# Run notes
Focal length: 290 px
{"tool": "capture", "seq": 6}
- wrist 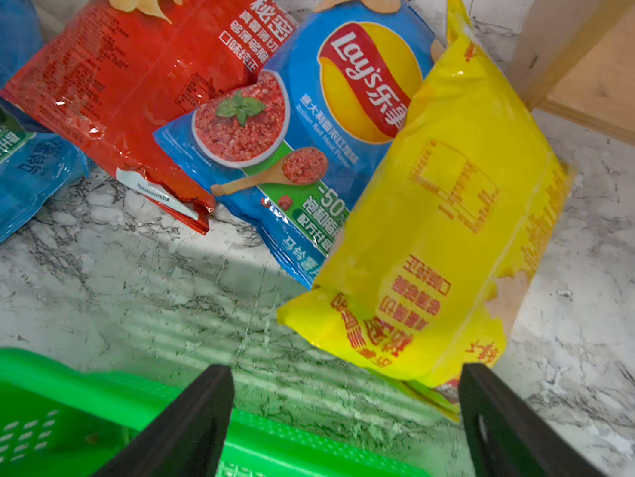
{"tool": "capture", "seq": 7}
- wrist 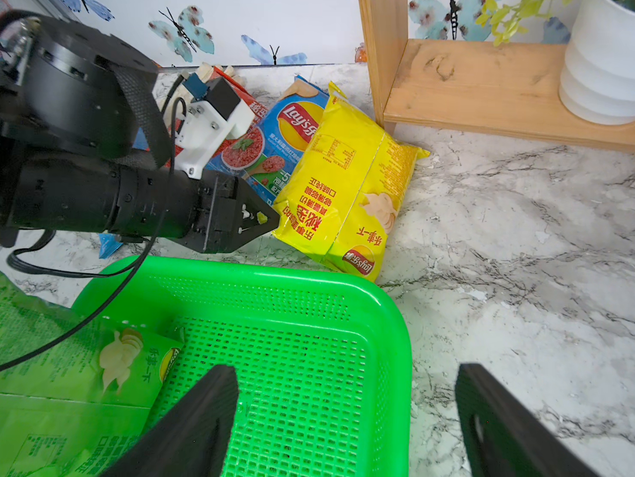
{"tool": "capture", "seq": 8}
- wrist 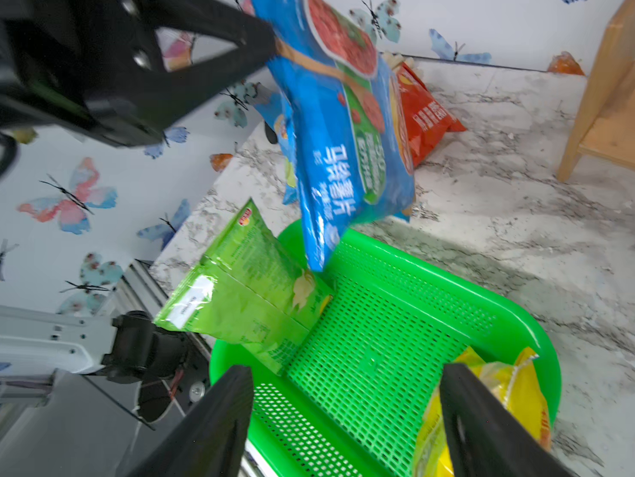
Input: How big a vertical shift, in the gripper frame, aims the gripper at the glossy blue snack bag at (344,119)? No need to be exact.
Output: Estimate: 63 mm up.
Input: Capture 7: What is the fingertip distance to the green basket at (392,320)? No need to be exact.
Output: 165 mm, roughly.
